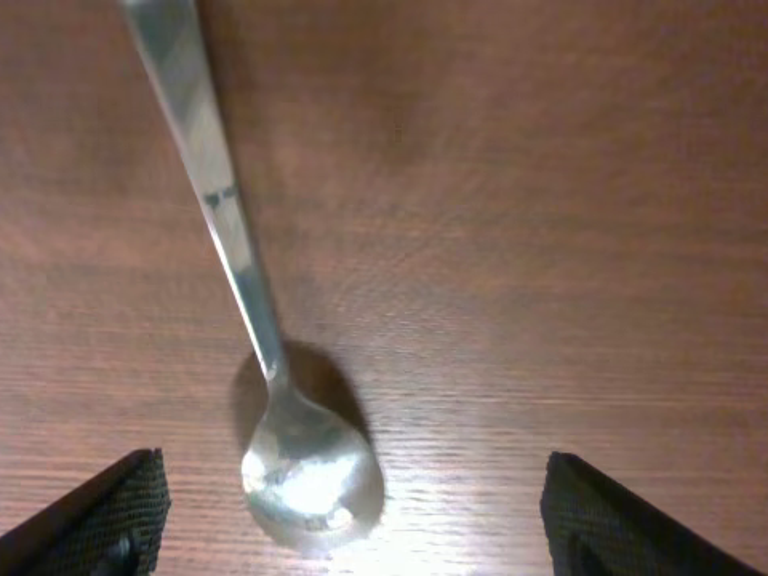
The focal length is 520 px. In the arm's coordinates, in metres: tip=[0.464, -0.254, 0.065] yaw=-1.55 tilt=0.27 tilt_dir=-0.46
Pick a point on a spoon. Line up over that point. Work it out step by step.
Spoon: at (309, 466)
Going straight down, the gripper lands at: (321, 354)
Error right in the picture ≈ -0.006 m
Error up in the picture ≈ -0.029 m
Picture right, in the arm's axes = (cos(yaw), sin(yaw)) = (cos(-1.55), sin(-1.55)) = (0.021, -1.000)
Picture up, in the arm's axes = (-sin(yaw), cos(yaw)) = (1.000, 0.021)
Move = error right × picture right + error up × picture up = -0.006 × (0.021, -1.000) + (-0.029) × (1.000, 0.021) = (-0.029, 0.005) m
Target = tip + move = (0.464, -0.254) + (-0.029, 0.005) = (0.435, -0.249) m
Distance to move = √((-0.029)² + 0.005²) = 0.029 m
Already lined up (within 0.02 m)? 0.029 ≥ 0.02, so no
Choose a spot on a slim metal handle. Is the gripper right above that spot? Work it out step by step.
Slim metal handle: at (184, 109)
Going straight down, the gripper lands at: (321, 354)
Error right in the picture ≈ -0.038 m
Error up in the picture ≈ 0.073 m
Picture right, in the arm's axes = (cos(yaw), sin(yaw)) = (cos(-1.55), sin(-1.55)) = (0.021, -1.000)
Picture up, in the arm's axes = (-sin(yaw), cos(yaw)) = (1.000, 0.021)
Move = error right × picture right + error up × picture up = -0.038 × (0.021, -1.000) + 0.073 × (1.000, 0.021) = (0.072, 0.040) m
Target = tip + move = (0.464, -0.254) + (0.072, 0.040) = (0.536, -0.214) m
Distance to move = √(0.072² + 0.040²) = 0.082 m
Lined up (within 0.02 m)? 0.082 ≥ 0.02, so no
